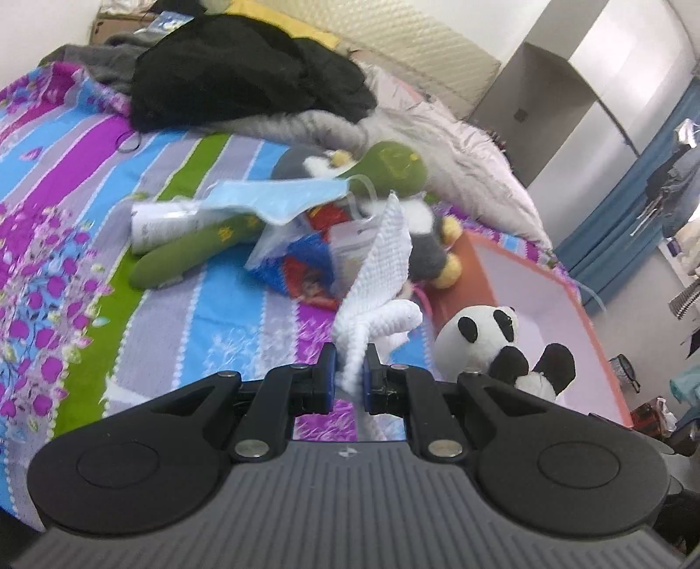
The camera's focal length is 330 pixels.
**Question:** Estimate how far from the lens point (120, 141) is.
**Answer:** 43.6cm

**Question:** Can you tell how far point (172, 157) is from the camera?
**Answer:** 45.8cm

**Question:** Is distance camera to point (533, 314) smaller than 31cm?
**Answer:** No

